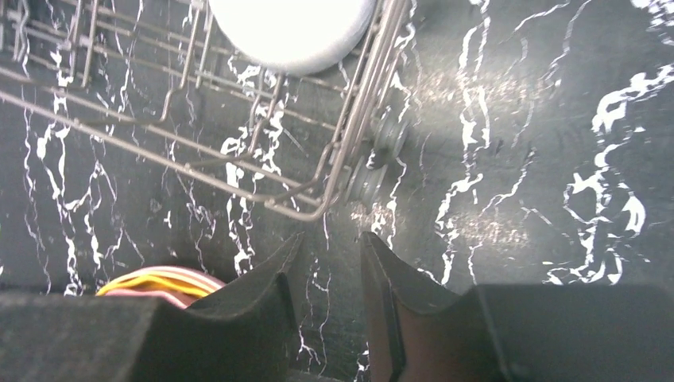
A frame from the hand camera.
At what distance from the camera does the spot at pixel (x=420, y=290) appear (metres)? Digits only.
0.082
How much distance separates the camera from the spot at pixel (x=629, y=303) (metres)? Digits only.
0.033
Say whether the spot at pixel (x=514, y=185) sits closer to the lens than the spot at pixel (x=149, y=184) does. Answer yes or no.
yes
What's the distance between the spot at pixel (x=420, y=290) and the spot at pixel (x=149, y=184) (metres)? Digits only.
0.320
Report the depth value at the spot at pixel (x=183, y=303). Give it in metres. Digits only.
0.274
If I'm looking through this camera, how far away is the spot at pixel (x=385, y=82) (metres)? Digits only.
0.259
How far from the spot at pixel (x=183, y=303) is the spot at pixel (x=514, y=185) (metres)? Digits only.
0.272
how far apart the spot at pixel (x=338, y=252) and the spot at pixel (x=385, y=82)
Give it in metres. Digits only.
0.144
